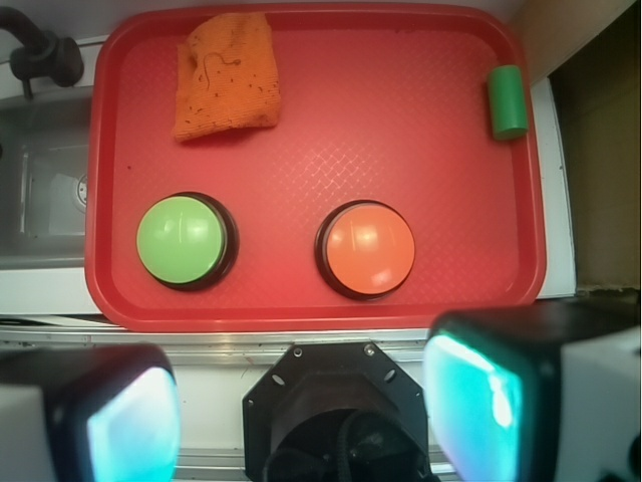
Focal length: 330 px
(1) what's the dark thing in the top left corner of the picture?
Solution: a toy-like sink faucet
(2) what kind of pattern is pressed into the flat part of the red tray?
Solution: crosshatch
(3) What's the camera's distance to the domed pale green button at (181, 242)? Report lengths in centimeters. Answer in a sentence.
Solution: Its depth is about 26.2 cm.
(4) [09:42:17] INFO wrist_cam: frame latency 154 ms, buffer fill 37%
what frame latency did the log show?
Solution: the log showed a frame latency of 154 ms.
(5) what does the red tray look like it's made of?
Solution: it looks like it's made of plastic.
